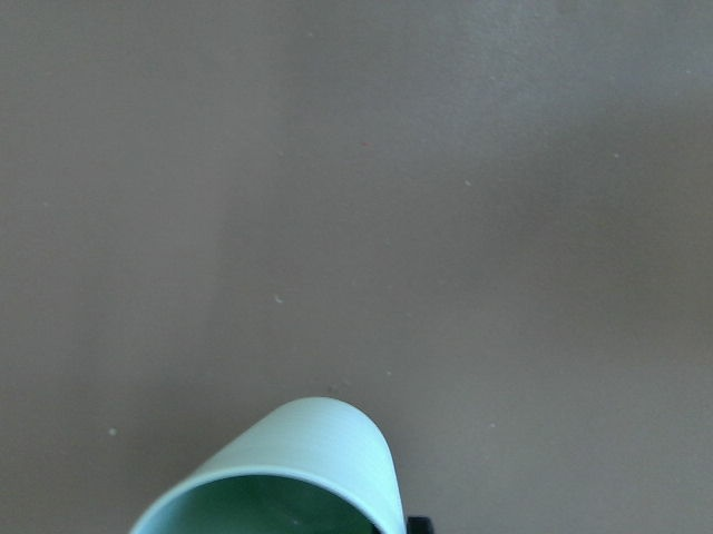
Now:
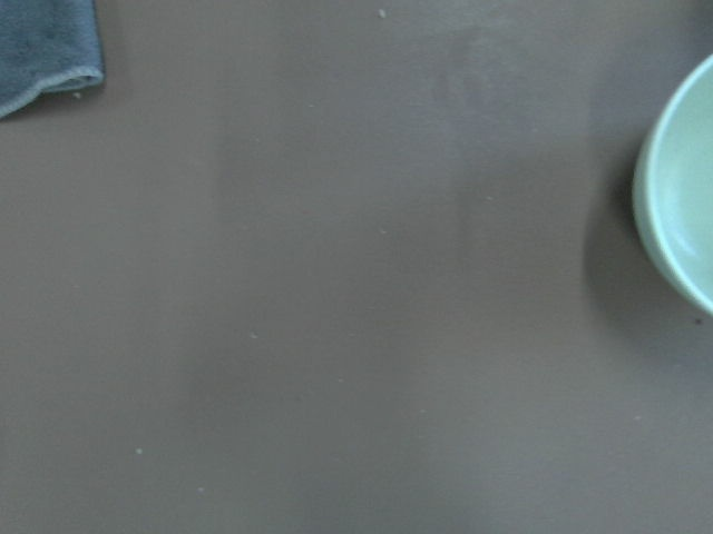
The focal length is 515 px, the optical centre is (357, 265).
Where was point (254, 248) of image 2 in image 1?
[291, 186]
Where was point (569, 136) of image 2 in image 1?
out of view
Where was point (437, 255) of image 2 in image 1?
[536, 225]
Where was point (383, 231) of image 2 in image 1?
[469, 185]
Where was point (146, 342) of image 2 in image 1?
[132, 292]
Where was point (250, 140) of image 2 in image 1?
[303, 38]
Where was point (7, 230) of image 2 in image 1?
out of view
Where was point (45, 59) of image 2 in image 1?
out of view
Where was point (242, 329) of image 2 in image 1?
[262, 292]
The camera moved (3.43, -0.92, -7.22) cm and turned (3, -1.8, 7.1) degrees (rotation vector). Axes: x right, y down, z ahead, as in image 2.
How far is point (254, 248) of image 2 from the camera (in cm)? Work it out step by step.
In image 1: (291, 186)
Lens distortion: small
With the camera's turn undone = (291, 186) rotated by (-3, 1.8, -7.1) degrees = (300, 221)
Shift in x = 300 - 254 = 46 px
Pixels from centre = 300 - 357 = -57 px
Depth = (focal length * move right - pixels from centre * move ahead) / shift = (515 * 3.43 - (-57) * (-7.22)) / 46 = (1766.45 - 411.54) / 46 = 1354.91 / 46 = 29.5 cm
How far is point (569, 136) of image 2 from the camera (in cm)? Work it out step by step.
In image 1: out of view, so can't triangulate
Depth ≈ 27.3 cm
